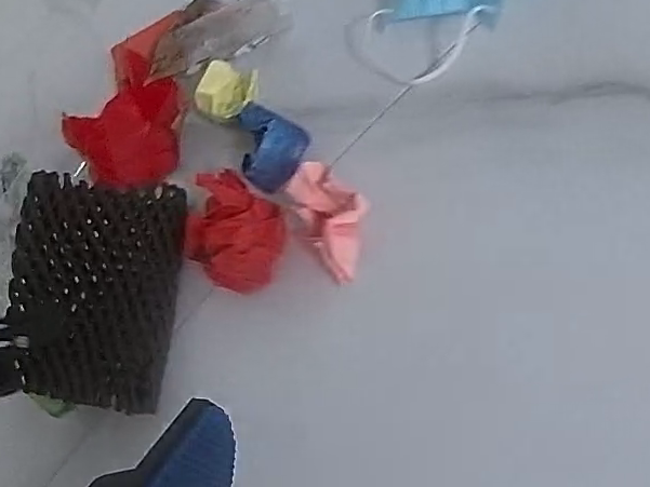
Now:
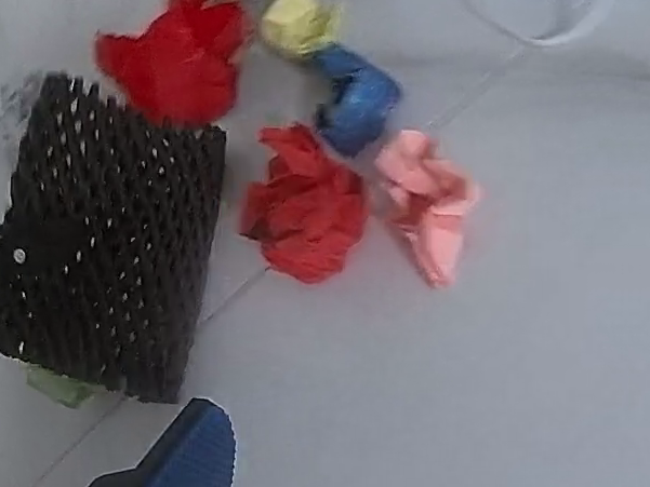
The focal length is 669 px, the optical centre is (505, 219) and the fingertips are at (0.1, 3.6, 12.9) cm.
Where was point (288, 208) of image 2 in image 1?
[219, 229]
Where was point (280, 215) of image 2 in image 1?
[213, 236]
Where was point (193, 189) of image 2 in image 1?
[157, 240]
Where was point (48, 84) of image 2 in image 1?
[35, 180]
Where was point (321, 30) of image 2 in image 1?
[242, 95]
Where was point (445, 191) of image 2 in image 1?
[341, 206]
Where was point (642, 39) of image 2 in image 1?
[498, 65]
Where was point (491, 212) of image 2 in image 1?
[383, 220]
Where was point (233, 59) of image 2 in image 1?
[173, 126]
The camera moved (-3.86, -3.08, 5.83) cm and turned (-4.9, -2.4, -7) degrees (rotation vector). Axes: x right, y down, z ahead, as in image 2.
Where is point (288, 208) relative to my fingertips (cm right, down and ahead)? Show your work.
In image 1: (219, 229)
Lens distortion: large, but it has little effect on this depth
Corrected for the turn = (219, 229) rotated by (4.9, 2.4, 7) degrees = (255, 139)
Disparity in y = 139 - 208 = -69 px
Pixels from centre = 139 - 219 = -80 px
Depth = (focal length × move down - pixels from centre × move ahead) / disparity = (669 × (-3.08) - (-80) × 5.83) / (-69) = (-2060.52 - (-466.4)) / (-69) = -1594.12 / (-69) = 23.1 cm
Right of the camera ≈ -7.7 cm
Down from the camera ≈ -0.4 cm
From the fingertips = (right, down, depth) - fingertips = (-7.7, -0.4, 23.1) - (0.1, 3.6, 12.9) = (-7.8, -4.0, 10.2) cm
Is that point where the fingertips would close? no
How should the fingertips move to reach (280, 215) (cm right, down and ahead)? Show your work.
In image 1: (213, 236)
Lens distortion: large, but it has little effect on this depth
Corrected for the turn = (213, 236) rotated by (4.9, 2.4, 7) degrees = (248, 145)
Disparity in y = 145 - 215 = -70 px
Pixels from centre = 145 - 219 = -74 px
Depth = (focal length × move down - pixels from centre × move ahead) / disparity = (669 × (-3.08) - (-74) × 5.83) / (-70) = (-2060.52 - (-431.42)) / (-70) = -1629.1 / (-70) = 23.3 cm
Right of the camera ≈ -8.2 cm
Down from the camera ≈ -0.1 cm
From the fingertips = (right, down, depth) - fingertips = (-8.2, -0.1, 23.3) - (0.1, 3.6, 12.9) = (-8.3, -3.7, 10.4) cm
Is that point where the fingertips would close? no
